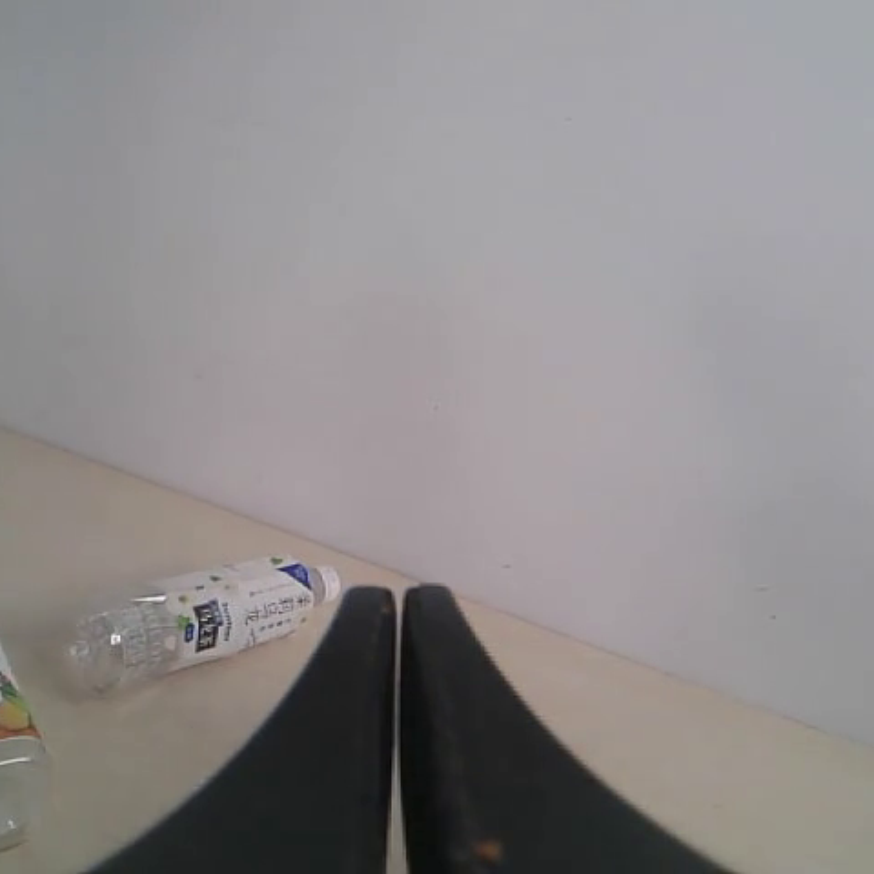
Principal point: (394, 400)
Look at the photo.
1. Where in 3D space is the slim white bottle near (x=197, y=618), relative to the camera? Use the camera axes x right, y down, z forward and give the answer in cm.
[-13.3, 14.7, 61.0]
